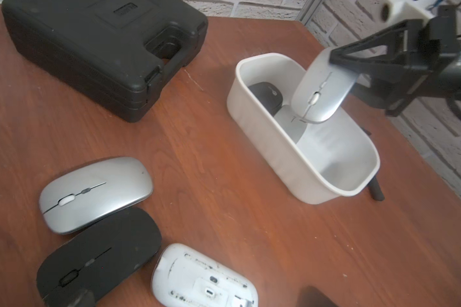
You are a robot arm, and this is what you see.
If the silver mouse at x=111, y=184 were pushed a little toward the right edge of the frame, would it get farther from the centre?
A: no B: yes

A

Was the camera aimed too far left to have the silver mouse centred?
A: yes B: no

B

